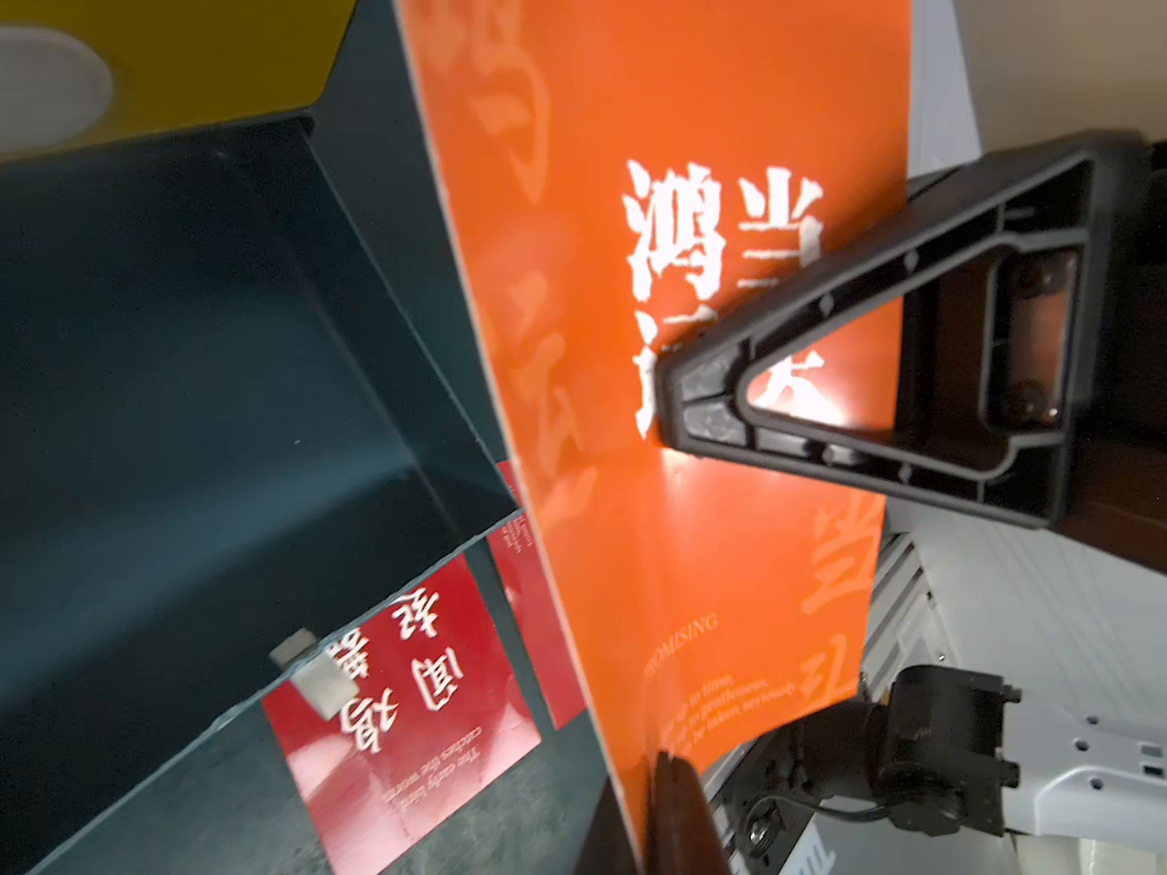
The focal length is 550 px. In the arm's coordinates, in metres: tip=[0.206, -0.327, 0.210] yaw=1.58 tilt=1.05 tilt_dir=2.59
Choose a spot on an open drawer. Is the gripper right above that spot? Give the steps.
Open drawer: at (131, 426)
Going straight down, the gripper lands at: (338, 736)
Offset right in the image ~ -0.090 m
Offset up in the image ~ 0.103 m
Image right, in the arm's axes = (cos(yaw), sin(yaw)) = (cos(1.58), sin(1.58)) = (-0.009, 1.000)
Image up, in the arm's axes = (-sin(yaw), cos(yaw)) = (-1.000, -0.009)
Move = offset right * image right + offset up * image up = -0.090 * (-0.009, 1.000) + 0.103 * (-1.000, -0.009) = (-0.102, -0.091) m
New position = tip + move = (0.206, -0.327) + (-0.102, -0.091) = (0.104, -0.418) m
Distance to move = sqrt((-0.102)**2 + (-0.091)**2) = 0.137 m
Lined up (within 0.02 m)? 0.137 >= 0.02, so no
